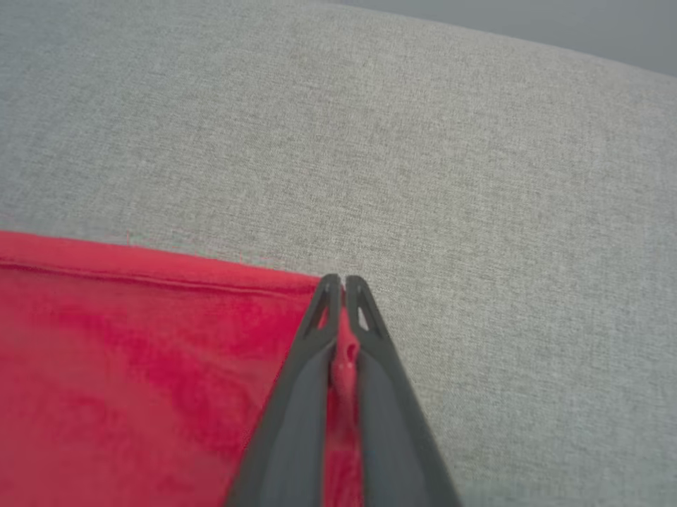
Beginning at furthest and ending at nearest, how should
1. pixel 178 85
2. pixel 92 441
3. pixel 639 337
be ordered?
pixel 178 85, pixel 639 337, pixel 92 441

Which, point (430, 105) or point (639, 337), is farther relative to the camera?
point (430, 105)

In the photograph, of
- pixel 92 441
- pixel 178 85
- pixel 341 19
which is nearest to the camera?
pixel 92 441

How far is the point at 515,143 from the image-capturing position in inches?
7.36

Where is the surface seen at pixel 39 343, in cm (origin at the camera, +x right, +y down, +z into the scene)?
(-12.4, 3.8, 13.7)

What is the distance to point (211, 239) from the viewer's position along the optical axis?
0.15 meters

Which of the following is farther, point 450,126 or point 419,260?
point 450,126

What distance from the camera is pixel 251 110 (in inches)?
7.13

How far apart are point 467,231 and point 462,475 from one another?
10.2 cm

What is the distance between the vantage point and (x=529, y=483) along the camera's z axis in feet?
0.44

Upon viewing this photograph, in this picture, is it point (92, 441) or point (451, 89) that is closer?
point (92, 441)

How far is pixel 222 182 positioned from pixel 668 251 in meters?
0.22

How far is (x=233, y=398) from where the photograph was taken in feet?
0.41

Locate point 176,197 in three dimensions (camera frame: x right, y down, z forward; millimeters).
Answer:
(-77, -27, 161)

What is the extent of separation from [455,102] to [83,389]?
8.87 inches

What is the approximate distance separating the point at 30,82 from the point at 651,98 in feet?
1.21

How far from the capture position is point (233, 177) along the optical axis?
0.546ft

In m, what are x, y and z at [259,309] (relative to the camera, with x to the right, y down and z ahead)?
(-0.032, 0.023, 0.142)

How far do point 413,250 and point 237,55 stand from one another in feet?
0.49

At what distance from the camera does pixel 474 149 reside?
0.600 ft

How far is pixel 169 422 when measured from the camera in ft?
0.41

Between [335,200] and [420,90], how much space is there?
0.09m

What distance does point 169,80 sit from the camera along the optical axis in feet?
0.61
